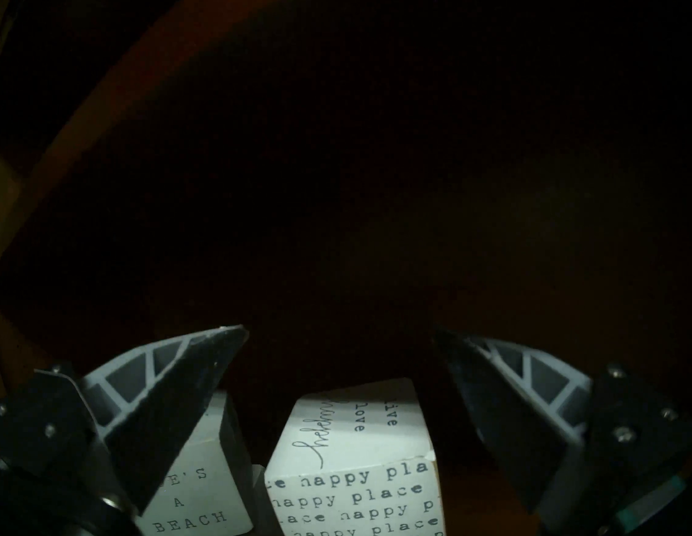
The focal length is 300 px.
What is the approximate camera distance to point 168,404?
73mm

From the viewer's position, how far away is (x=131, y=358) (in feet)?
0.233

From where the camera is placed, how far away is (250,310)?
16.72 inches

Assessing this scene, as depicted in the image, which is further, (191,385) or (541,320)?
(541,320)

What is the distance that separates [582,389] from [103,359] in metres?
0.619

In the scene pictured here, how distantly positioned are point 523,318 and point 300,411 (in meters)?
0.232

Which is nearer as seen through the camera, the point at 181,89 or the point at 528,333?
the point at 181,89

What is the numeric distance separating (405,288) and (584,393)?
269 millimetres

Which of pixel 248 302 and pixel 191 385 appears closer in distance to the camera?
pixel 191 385

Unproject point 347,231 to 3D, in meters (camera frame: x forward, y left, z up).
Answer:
(0.344, -0.002, 0.042)

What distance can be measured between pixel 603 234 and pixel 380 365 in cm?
26.7

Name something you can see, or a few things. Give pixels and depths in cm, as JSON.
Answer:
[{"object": "printed cube", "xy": [355, 482], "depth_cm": 12.1}]

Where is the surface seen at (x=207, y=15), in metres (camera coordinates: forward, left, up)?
(0.047, 0.027, 0.049)

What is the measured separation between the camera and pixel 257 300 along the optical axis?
417 mm

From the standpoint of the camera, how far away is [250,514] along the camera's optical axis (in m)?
0.171

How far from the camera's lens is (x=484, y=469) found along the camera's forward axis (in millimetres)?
278

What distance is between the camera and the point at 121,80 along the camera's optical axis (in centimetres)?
6.0

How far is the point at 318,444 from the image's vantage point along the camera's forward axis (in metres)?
0.141
